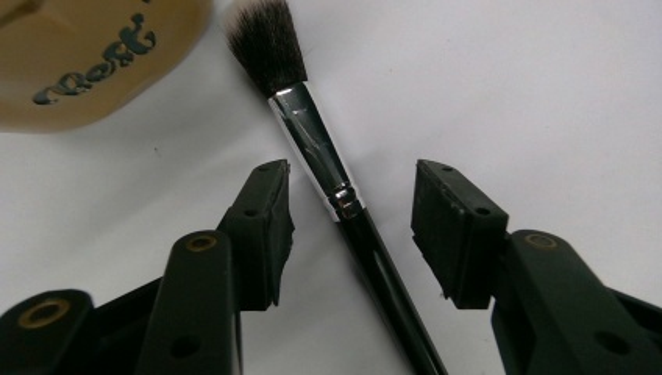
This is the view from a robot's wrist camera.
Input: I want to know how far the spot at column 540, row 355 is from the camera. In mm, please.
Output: approximately 55 mm
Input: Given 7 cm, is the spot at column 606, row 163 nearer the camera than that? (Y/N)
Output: N
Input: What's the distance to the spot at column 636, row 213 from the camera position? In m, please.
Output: approximately 0.125 m
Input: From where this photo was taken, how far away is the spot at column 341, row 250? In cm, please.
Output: approximately 11.8 cm
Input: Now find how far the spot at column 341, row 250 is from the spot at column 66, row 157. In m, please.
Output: approximately 0.095 m
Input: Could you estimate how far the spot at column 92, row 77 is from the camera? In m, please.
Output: approximately 0.082 m
